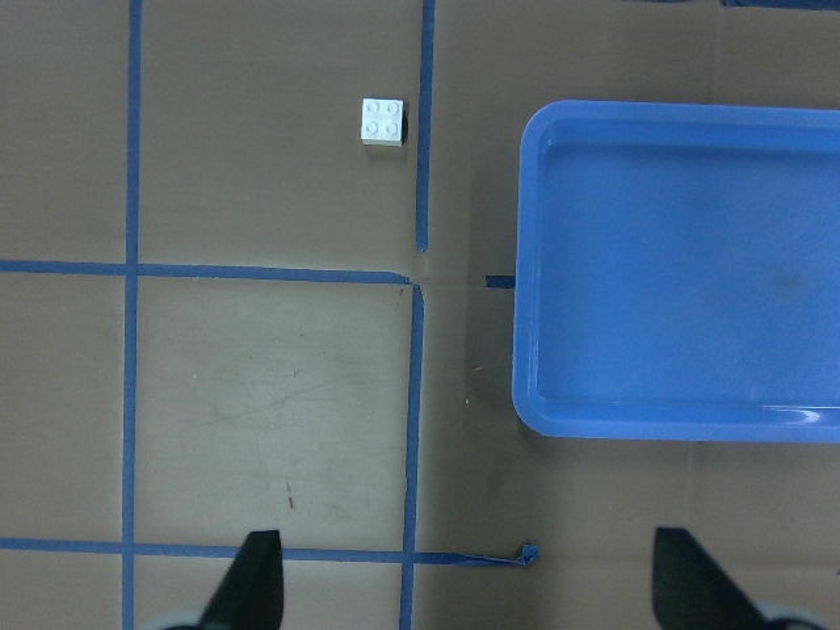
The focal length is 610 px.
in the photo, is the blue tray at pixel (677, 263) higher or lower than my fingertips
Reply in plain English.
In the photo, the blue tray at pixel (677, 263) appears higher than the fingertips.

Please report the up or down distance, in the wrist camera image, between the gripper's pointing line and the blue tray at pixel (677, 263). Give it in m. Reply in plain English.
To line the gripper up with the blue tray at pixel (677, 263) in its own frame, it must move 0.066 m up.

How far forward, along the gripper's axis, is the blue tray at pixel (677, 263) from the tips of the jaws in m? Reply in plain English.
The gripper's remaining advance to be level with the blue tray at pixel (677, 263) is 0.359 m.

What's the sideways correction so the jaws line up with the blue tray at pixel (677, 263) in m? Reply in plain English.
The left-right offset of the blue tray at pixel (677, 263) with respect to the end effector is 0.202 m to the right.

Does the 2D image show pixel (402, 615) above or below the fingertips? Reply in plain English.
Pixel (402, 615) appears below the fingertips in the 2D image.

